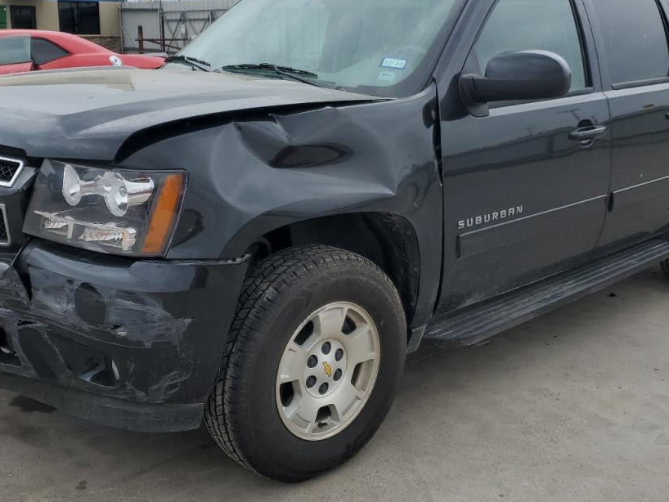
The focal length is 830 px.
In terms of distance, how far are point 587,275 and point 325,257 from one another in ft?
6.05

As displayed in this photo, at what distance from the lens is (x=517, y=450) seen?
3160mm

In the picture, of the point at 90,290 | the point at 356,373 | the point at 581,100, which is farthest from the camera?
the point at 581,100

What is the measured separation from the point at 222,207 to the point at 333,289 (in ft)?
1.61

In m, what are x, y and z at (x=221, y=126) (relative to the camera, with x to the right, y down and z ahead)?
(-0.34, -0.37, 2.48)

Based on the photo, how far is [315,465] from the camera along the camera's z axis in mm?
2853

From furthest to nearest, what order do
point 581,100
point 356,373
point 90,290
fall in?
point 581,100
point 356,373
point 90,290

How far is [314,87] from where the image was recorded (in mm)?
3083

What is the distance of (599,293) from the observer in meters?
5.09

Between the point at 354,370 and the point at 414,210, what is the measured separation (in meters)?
0.60

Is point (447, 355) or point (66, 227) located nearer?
point (66, 227)

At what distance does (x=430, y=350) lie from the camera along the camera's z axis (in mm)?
3828

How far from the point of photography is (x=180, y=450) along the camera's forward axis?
313cm

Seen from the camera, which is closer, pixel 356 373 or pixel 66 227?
pixel 66 227

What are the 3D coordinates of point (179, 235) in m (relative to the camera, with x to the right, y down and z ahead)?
(-0.44, -0.05, 2.36)

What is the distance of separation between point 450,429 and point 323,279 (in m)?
1.05

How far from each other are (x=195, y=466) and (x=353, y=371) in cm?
67

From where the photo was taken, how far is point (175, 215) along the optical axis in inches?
92.8

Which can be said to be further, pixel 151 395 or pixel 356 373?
pixel 356 373

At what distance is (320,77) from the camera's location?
329 cm

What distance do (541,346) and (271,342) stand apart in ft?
6.83

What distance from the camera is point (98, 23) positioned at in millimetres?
31753

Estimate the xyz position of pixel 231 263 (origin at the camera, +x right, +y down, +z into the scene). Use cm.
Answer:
(-30, 4, 242)
